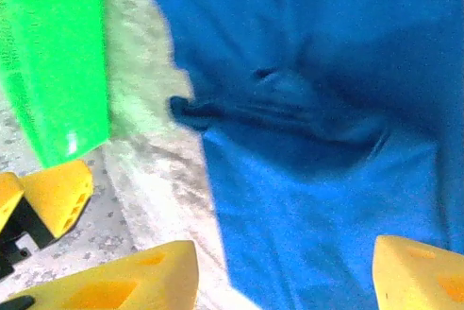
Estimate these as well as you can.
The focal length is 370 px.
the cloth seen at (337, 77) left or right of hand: right
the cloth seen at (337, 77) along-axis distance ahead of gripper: 12 cm
